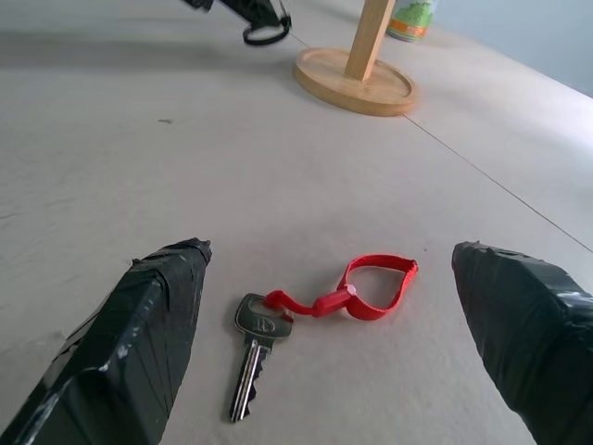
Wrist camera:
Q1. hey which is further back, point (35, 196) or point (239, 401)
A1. point (35, 196)

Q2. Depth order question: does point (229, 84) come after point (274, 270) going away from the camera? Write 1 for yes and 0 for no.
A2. 1

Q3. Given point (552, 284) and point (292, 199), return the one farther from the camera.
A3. point (292, 199)

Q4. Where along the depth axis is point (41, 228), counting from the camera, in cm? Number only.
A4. 16

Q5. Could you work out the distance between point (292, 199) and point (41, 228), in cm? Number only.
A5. 13

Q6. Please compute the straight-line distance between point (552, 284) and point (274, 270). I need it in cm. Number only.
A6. 12

